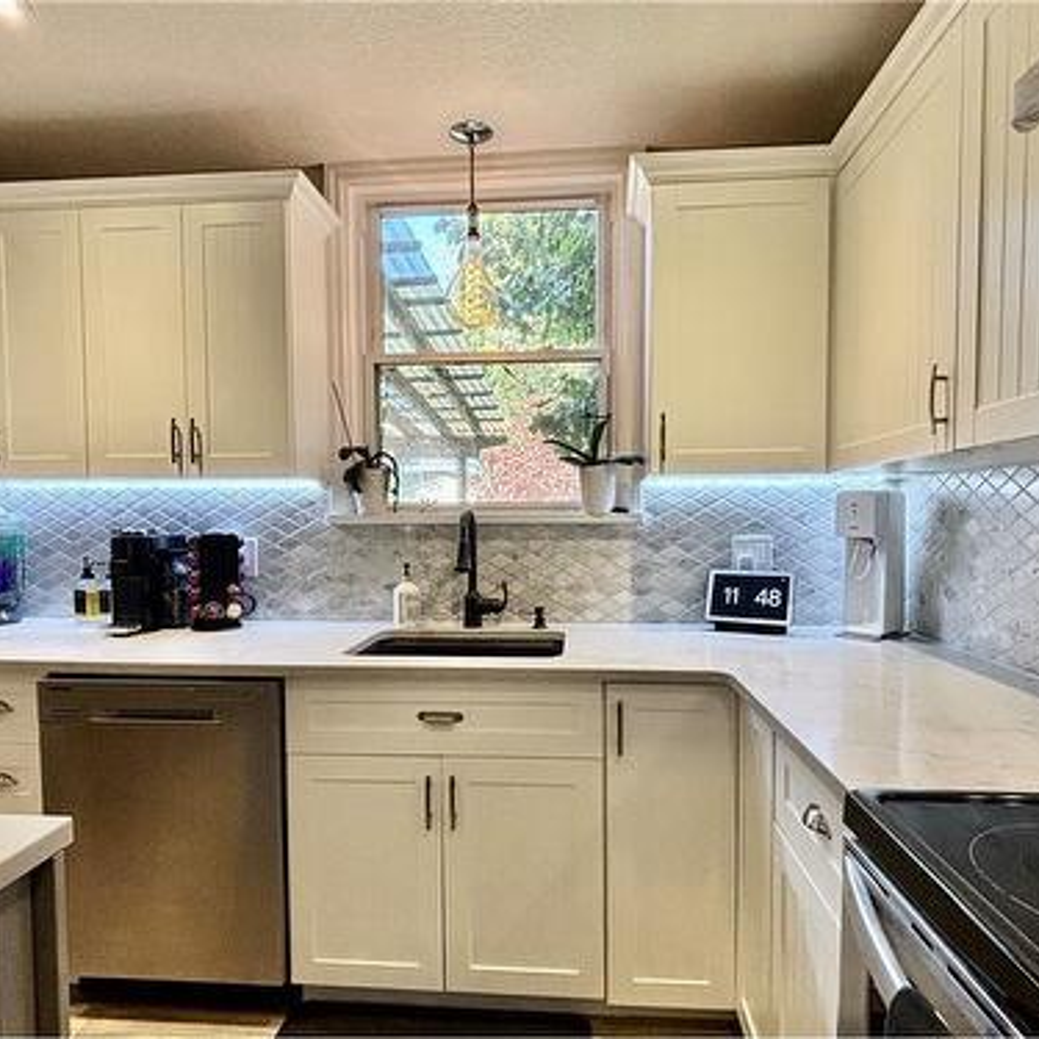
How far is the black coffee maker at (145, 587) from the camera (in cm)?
253.5
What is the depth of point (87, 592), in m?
2.666
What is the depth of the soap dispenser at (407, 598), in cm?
259.0
